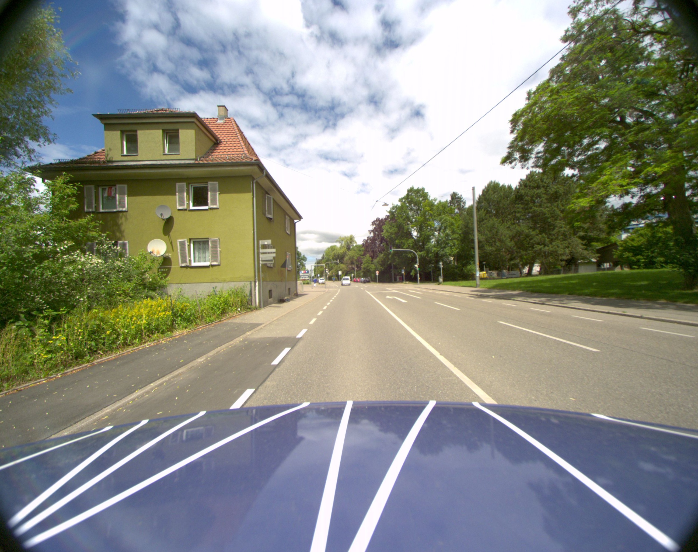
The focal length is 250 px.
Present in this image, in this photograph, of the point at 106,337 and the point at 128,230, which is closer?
the point at 106,337

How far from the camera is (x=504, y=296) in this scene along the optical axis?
1623cm

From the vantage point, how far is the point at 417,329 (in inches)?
295

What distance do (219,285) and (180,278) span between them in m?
1.89

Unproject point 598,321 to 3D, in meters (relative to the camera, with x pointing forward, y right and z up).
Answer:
(8.12, 8.23, -1.41)

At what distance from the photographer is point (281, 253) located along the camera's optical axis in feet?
54.1

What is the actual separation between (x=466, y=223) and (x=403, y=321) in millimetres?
35936

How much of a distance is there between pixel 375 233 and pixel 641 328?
7309cm

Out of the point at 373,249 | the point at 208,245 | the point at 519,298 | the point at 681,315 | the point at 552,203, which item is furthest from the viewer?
the point at 373,249

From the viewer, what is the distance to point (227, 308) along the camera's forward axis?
32.2 feet

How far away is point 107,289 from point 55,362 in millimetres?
4722

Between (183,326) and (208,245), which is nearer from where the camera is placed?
(183,326)

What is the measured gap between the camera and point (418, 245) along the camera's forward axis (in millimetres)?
51775

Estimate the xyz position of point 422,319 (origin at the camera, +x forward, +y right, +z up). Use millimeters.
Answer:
(9120, 2677, -1500)

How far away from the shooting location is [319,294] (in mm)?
24760

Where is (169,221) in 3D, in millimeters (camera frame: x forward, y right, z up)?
(11821, -8709, 2762)

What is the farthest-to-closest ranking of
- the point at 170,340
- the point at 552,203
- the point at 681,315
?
the point at 552,203, the point at 681,315, the point at 170,340

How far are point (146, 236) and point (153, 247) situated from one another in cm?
101

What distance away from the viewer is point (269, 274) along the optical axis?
557 inches

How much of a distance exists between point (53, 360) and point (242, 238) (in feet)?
27.3

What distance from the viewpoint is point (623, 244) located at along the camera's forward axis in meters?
25.7

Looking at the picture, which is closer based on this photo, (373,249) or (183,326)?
(183,326)

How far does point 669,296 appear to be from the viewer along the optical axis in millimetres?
10733
